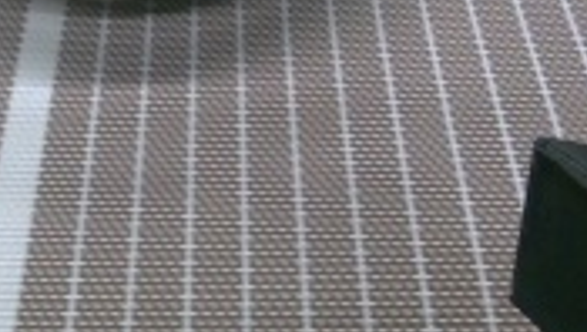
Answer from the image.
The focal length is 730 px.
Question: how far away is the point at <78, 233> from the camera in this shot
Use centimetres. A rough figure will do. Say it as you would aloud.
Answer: seventeen centimetres

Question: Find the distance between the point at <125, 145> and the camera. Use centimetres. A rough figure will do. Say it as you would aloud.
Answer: eighteen centimetres

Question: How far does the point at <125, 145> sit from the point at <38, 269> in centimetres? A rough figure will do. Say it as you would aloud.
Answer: four centimetres

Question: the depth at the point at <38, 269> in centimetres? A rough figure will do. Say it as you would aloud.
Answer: sixteen centimetres

